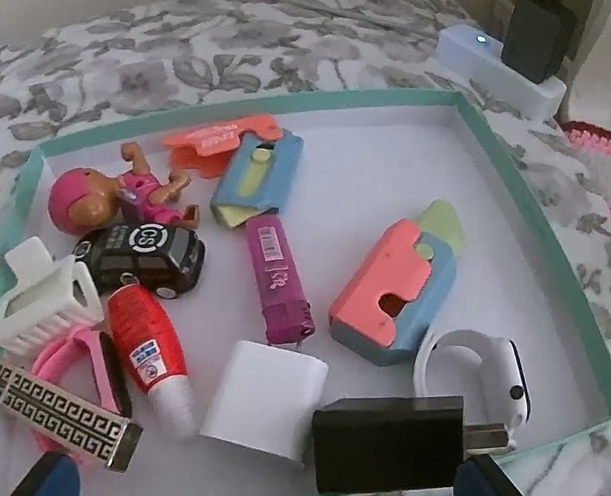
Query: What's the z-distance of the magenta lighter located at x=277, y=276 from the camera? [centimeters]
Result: 20.3 centimeters.
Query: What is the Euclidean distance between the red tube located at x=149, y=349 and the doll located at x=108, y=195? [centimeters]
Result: 9.4 centimeters.
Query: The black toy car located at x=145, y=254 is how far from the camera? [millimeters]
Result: 202 millimeters.
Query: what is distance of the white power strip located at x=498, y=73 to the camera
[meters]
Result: 0.338 meters.
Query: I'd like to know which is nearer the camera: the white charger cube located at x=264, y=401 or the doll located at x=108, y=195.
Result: The white charger cube.
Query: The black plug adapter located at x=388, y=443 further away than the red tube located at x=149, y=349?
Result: Nope.
